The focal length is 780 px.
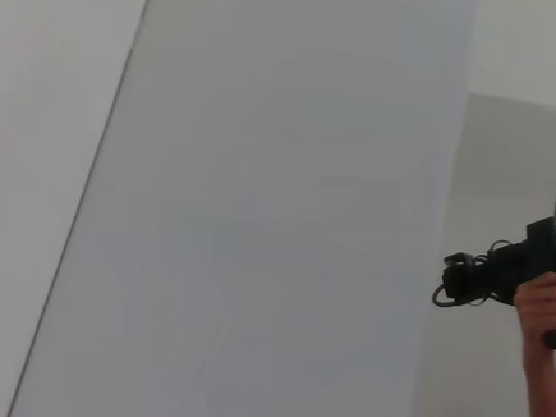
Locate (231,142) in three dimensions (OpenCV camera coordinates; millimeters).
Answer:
(-51, -74, 872)

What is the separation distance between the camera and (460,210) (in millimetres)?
1975

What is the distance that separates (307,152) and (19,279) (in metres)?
0.327

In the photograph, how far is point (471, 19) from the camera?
0.927m

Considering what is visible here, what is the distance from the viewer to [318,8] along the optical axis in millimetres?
925

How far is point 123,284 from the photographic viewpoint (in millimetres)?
826

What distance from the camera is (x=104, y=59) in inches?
33.08

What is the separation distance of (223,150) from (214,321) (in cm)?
19.1

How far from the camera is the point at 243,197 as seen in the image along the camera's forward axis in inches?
33.60

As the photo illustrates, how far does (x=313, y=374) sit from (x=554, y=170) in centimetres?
139.1

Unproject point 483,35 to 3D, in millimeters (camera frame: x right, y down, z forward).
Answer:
(569, -480, 2143)

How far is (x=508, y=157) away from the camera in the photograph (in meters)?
2.013

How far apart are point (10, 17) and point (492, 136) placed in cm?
159.6

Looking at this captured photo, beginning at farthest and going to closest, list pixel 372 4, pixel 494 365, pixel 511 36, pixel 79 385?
pixel 511 36 > pixel 494 365 > pixel 372 4 > pixel 79 385

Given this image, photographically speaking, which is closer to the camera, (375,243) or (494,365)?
(375,243)

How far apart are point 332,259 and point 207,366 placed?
172 millimetres

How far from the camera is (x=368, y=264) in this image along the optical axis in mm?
833

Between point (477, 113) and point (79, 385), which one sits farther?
point (477, 113)

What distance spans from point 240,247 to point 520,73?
1.497 m

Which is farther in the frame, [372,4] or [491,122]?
[491,122]

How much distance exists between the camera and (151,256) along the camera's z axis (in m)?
0.835

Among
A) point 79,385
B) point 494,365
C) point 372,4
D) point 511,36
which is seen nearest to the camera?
point 79,385

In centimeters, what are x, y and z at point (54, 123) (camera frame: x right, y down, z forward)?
(-21.2, -8.1, 75.7)
